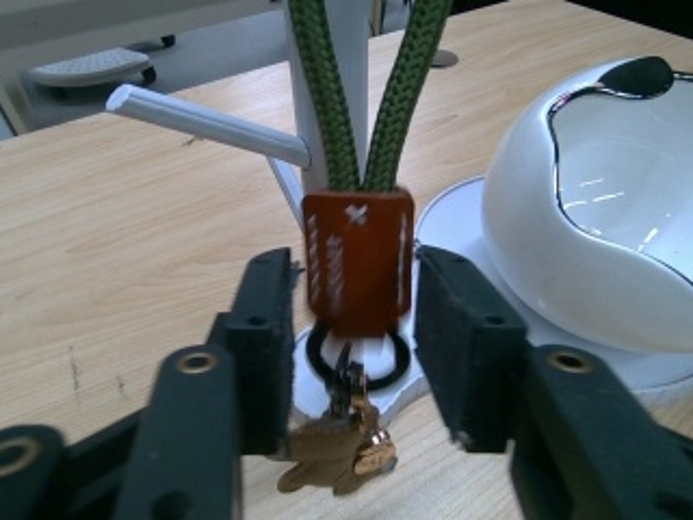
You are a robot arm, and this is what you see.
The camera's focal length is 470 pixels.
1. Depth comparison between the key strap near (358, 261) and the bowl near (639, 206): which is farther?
The bowl.
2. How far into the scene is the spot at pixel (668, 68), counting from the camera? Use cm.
20.9 centimeters.
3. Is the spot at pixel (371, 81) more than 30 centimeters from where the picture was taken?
Yes.
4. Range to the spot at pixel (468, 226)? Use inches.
11.8 inches.
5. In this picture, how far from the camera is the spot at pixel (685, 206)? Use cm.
25.5 centimeters.
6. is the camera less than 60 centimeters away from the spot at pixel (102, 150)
Yes.
